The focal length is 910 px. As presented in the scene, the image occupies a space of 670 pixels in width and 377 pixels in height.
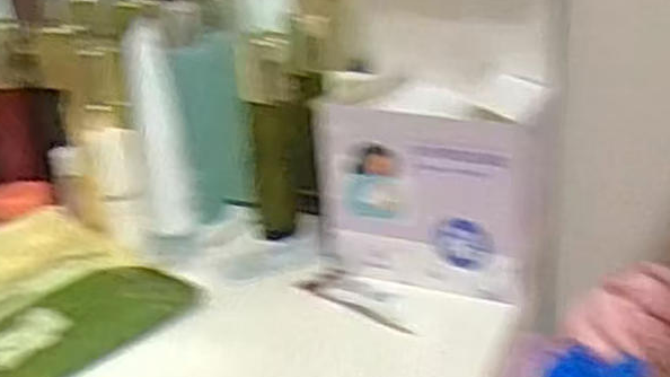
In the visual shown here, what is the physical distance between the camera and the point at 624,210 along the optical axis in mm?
658

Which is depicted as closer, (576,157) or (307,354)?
(307,354)

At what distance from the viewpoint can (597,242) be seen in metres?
0.670

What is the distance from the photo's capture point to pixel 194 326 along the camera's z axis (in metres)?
0.595

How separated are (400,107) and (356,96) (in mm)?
34

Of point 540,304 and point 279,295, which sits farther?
point 540,304

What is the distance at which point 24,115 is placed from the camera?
77.0 centimetres

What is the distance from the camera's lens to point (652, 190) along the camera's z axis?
2.125 ft

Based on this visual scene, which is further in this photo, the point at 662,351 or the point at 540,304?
the point at 540,304

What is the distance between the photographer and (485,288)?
60.9 centimetres

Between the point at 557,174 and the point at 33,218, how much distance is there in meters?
0.405

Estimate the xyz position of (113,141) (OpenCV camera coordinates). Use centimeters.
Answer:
(-15.8, -3.3, 67.1)

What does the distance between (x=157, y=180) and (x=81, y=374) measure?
16.3cm

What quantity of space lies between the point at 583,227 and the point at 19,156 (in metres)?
0.465

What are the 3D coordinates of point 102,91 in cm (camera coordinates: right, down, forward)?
(-16.8, -7.0, 67.8)

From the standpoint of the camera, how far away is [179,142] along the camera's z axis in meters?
0.673

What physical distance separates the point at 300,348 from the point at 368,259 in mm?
97

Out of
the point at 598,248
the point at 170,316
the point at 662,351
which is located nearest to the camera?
the point at 662,351

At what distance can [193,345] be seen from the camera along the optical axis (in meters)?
0.579

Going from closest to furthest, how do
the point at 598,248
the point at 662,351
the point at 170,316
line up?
1. the point at 662,351
2. the point at 170,316
3. the point at 598,248

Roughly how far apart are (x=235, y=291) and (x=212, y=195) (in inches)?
5.97

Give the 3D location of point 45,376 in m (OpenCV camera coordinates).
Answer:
(-0.172, 0.113, 0.558)

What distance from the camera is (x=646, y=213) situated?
2.141 feet
